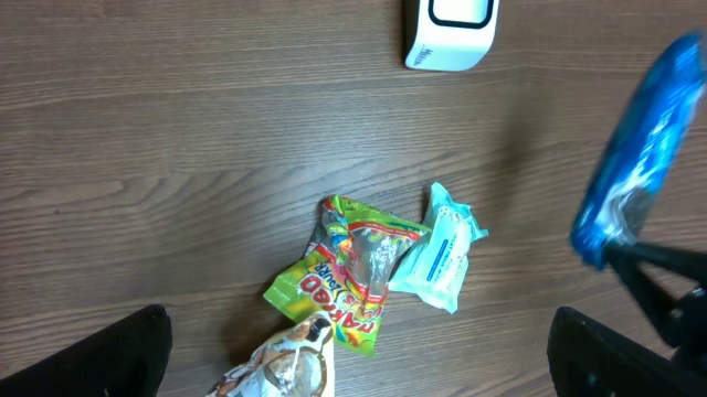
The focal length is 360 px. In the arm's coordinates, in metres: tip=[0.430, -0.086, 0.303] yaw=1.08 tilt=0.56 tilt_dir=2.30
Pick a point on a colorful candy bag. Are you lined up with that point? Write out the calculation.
Colorful candy bag: at (335, 281)
Going straight down, the gripper lands at: (295, 247)
Error right in the picture ≈ 0.040 m
Error up in the picture ≈ -0.032 m
Picture right, in the arm's axes = (cos(yaw), sin(yaw)) = (cos(1.08), sin(1.08)) = (0.471, 0.882)
Picture up, in the arm's axes = (-sin(yaw), cos(yaw)) = (-0.882, 0.471)
Move = error right × picture right + error up × picture up = 0.040 × (0.471, 0.882) + (-0.032) × (-0.882, 0.471) = (0.047, 0.020) m
Goal = tip + move = (0.430, -0.086) + (0.047, 0.020) = (0.477, -0.066) m
Length of the move = √(0.047² + 0.020²) = 0.051 m
Lined up (within 0.02 m)? 0.051 ≥ 0.02, so no
